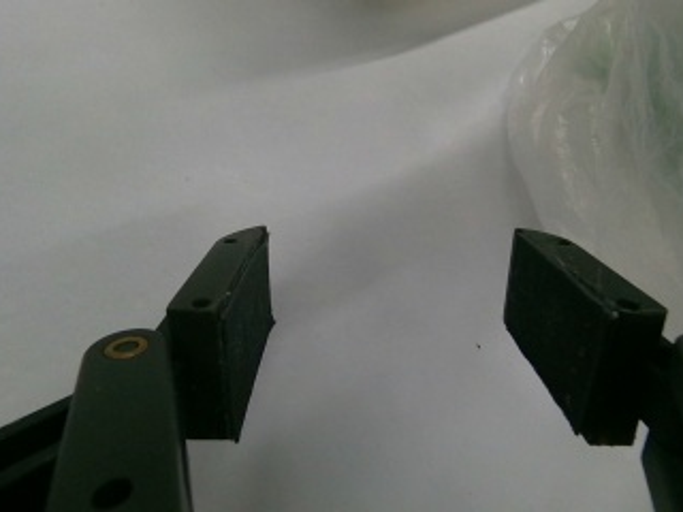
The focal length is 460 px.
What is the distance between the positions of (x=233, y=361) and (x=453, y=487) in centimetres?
9.1

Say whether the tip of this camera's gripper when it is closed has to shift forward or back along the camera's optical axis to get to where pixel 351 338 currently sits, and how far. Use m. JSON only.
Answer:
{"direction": "forward", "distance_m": 0.027}

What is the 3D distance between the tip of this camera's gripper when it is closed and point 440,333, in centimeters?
5.0

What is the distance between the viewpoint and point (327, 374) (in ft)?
0.43

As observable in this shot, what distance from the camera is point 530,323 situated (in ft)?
0.30

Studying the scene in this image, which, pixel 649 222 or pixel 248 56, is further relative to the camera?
pixel 649 222

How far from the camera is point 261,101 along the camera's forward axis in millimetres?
152

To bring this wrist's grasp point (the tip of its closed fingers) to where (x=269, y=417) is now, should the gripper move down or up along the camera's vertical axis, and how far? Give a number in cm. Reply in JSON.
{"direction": "down", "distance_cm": 4.1}

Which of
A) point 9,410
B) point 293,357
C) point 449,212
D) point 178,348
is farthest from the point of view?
point 449,212

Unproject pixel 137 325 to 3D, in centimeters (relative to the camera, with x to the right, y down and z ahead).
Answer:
(-5.1, 1.7, 11.6)

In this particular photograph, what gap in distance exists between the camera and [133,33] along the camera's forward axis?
0.469 feet

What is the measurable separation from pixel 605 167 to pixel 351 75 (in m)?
0.12

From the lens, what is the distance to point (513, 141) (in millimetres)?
187

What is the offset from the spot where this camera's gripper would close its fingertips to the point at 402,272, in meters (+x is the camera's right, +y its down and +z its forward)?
(0.010, 0.003, 0.041)

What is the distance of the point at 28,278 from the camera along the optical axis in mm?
110

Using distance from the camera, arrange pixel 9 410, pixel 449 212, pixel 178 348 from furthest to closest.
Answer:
pixel 449 212, pixel 9 410, pixel 178 348

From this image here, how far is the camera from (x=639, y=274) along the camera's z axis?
0.19 metres

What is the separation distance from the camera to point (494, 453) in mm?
140

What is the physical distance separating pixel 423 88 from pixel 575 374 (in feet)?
0.45

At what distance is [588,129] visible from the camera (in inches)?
8.03

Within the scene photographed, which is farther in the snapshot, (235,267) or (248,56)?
(248,56)

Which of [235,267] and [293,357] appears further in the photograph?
[293,357]

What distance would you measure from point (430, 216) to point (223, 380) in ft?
0.37

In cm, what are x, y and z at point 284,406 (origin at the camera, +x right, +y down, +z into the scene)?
(-1.5, 4.1, 12.6)

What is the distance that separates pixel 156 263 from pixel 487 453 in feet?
0.36

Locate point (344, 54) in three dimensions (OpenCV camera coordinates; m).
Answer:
(0.001, -0.076, 0.173)

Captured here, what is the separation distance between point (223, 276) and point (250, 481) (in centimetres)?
6.6
